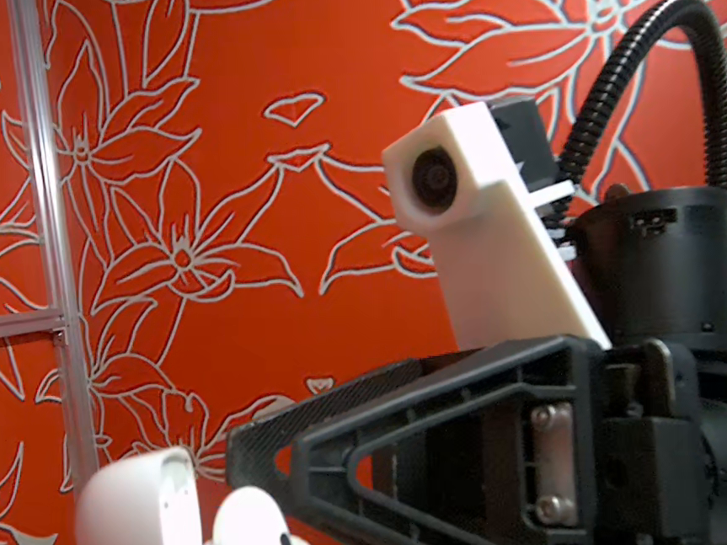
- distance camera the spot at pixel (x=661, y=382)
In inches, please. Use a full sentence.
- The distance between the lens and the spot at pixel (x=661, y=382) is 6.3 inches.
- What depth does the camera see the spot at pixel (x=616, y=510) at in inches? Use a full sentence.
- Looking through the camera, the spot at pixel (x=616, y=510) is about 6.0 inches away.
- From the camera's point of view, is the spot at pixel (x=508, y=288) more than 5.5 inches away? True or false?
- True
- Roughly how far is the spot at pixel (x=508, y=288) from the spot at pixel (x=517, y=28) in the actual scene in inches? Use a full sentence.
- Going straight from the spot at pixel (x=508, y=288) to the spot at pixel (x=517, y=28) covers 25.0 inches.
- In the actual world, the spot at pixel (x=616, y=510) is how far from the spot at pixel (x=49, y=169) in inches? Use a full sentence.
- Between the spot at pixel (x=616, y=510) and the spot at pixel (x=49, y=169), the distance is 38.0 inches.
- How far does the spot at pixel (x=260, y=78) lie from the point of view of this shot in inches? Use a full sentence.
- Seen from the camera, the spot at pixel (x=260, y=78) lies at a depth of 32.4 inches.
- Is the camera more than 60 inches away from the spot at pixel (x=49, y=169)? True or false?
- False
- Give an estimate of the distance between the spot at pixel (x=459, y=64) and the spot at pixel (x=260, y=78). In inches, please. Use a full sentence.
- The actual distance between the spot at pixel (x=459, y=64) and the spot at pixel (x=260, y=78) is close to 10.4 inches.
